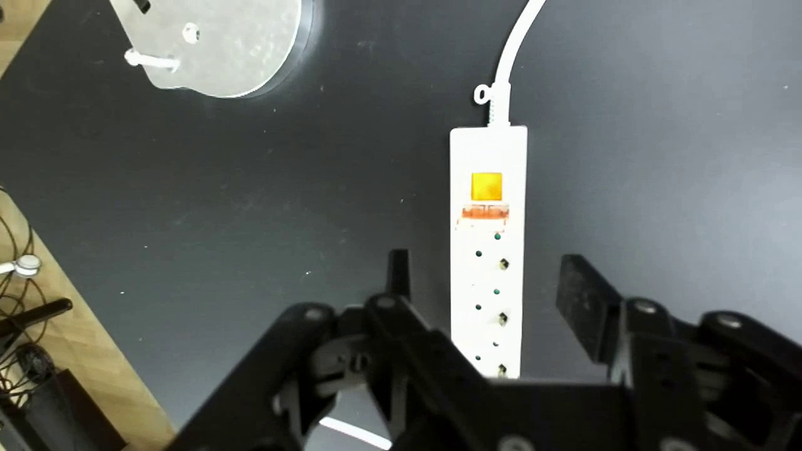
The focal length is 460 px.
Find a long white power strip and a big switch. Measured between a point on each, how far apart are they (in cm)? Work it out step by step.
Long white power strip: pixel (488, 148), depth: about 33.6 cm
Big switch: pixel (487, 186), depth: about 34.1 cm
Gap in the image plane: about 2.7 cm
Depth gap = 34.1 - 33.6 = 0.5 cm
Distance = sqrt(gap in the image plane^2 + depth gap^2) = sqrt(2.7^2 + 0.5^2) = 2.7 cm
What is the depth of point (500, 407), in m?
0.077
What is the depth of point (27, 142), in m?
0.485
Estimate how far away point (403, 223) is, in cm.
37.6
